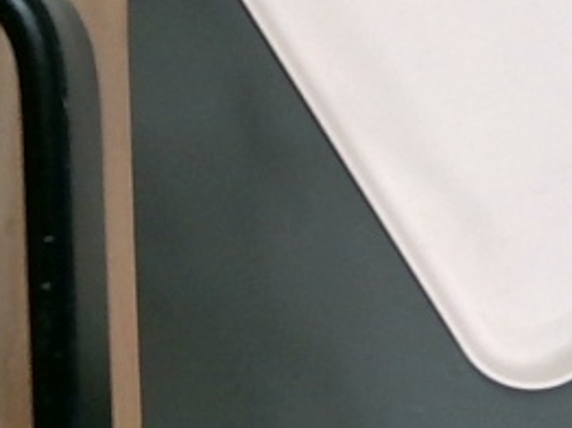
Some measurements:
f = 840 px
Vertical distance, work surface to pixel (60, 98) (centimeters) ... 27.1
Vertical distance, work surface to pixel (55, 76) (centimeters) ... 27.0
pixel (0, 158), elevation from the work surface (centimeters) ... 22.4
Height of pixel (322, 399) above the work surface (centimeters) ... 0.0
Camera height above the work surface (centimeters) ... 38.1
